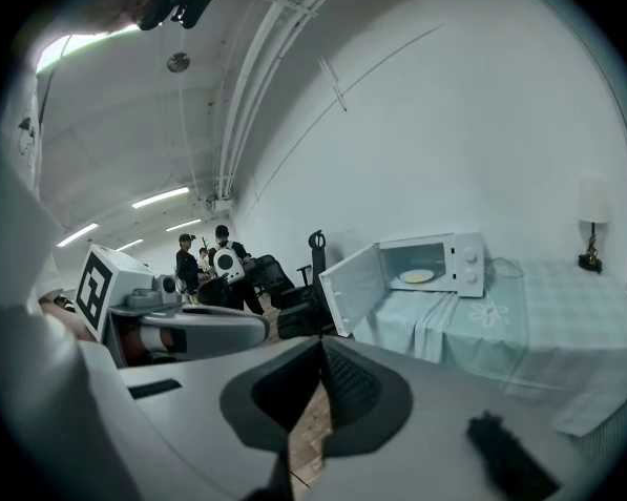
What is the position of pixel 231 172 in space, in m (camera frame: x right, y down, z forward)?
(-1.486, -1.405, 2.561)

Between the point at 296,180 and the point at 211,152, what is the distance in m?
2.34

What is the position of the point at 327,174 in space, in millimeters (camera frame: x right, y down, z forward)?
(115, -666, 1319)

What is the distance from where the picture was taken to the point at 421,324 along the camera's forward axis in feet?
1.38

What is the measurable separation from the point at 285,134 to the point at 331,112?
2.414 feet

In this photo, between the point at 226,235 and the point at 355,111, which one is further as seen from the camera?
the point at 226,235

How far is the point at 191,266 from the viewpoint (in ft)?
6.28

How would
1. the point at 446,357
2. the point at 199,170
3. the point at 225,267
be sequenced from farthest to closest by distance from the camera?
the point at 199,170, the point at 225,267, the point at 446,357

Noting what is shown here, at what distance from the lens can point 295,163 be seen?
1.59 metres

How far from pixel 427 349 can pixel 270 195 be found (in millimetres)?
2370

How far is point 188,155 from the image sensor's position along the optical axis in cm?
234.3

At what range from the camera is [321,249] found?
4.297 feet

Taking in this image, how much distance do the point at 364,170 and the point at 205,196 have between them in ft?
13.62

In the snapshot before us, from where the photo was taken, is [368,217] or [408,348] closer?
[408,348]

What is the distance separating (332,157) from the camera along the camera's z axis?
1.22 m

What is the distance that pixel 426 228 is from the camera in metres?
0.82

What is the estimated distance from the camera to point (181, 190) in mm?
2395

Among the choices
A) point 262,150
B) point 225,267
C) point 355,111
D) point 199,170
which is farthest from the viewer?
point 199,170

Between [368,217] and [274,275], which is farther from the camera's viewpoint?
[274,275]

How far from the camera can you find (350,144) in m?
1.05

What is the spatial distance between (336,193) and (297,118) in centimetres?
96.0

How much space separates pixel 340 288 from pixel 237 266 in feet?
4.60

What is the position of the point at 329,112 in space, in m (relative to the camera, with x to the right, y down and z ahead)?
(0.117, -1.147, 1.084)
